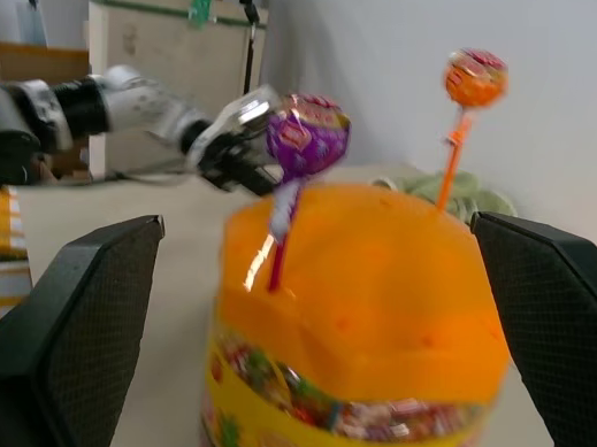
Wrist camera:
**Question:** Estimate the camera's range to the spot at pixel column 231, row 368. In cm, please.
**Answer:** 19.9 centimeters.

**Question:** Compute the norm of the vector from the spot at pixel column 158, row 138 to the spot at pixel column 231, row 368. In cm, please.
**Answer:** 33.1 centimeters.

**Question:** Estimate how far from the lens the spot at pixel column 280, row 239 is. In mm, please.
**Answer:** 161 millimeters.

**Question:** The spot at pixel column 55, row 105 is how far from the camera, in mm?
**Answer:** 394 millimeters.

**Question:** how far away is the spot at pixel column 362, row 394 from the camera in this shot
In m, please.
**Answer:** 0.164 meters.

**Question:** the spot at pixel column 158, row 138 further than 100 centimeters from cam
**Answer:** No.

